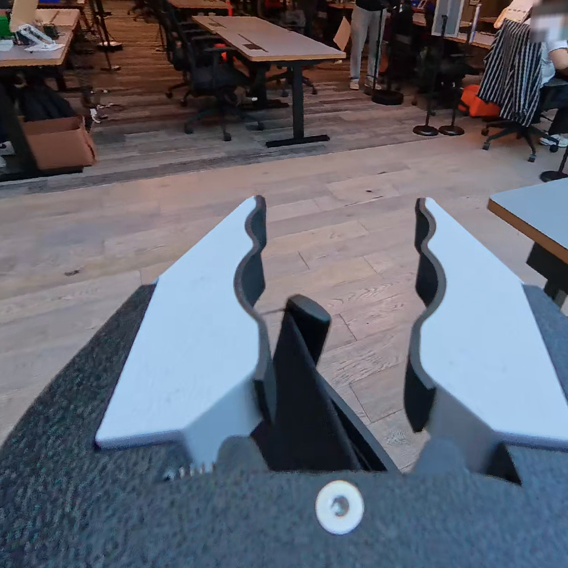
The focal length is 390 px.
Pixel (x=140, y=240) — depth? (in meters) The depth is 2.22 m.
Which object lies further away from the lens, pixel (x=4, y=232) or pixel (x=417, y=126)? Pixel (x=417, y=126) is further.
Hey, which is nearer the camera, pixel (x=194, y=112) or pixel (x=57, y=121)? The nearer one is pixel (x=57, y=121).
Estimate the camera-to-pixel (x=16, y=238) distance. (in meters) About 2.27 m from the camera.
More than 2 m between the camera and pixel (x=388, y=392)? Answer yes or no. No
